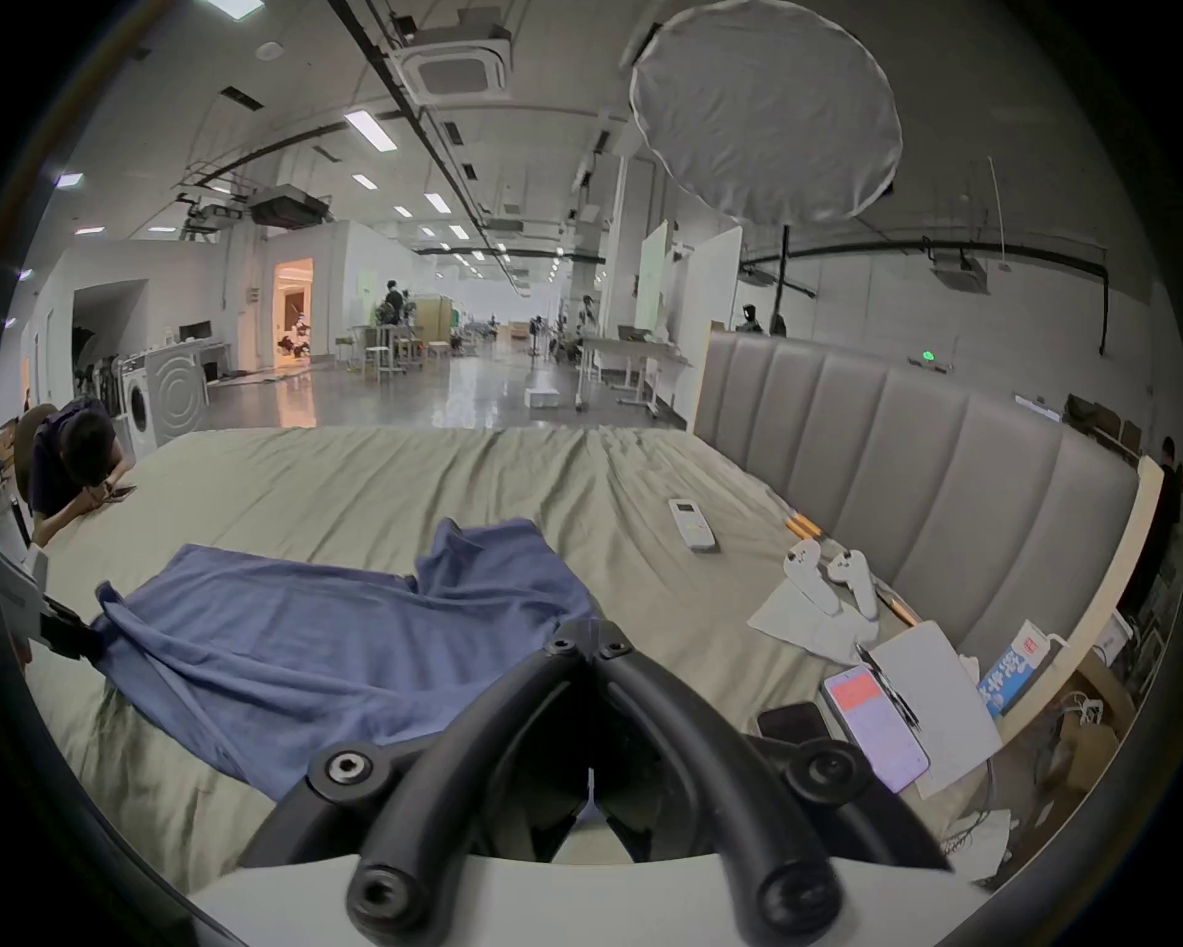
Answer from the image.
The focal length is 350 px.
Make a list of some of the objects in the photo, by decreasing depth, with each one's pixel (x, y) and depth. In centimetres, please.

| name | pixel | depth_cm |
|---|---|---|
| white remote control | [694, 529] | 54.7 |
| white game controller | [801, 564] | 45.0 |
| white game controller | [851, 569] | 43.0 |
| white paper sheet | [788, 615] | 37.9 |
| black smartphone | [798, 723] | 23.9 |

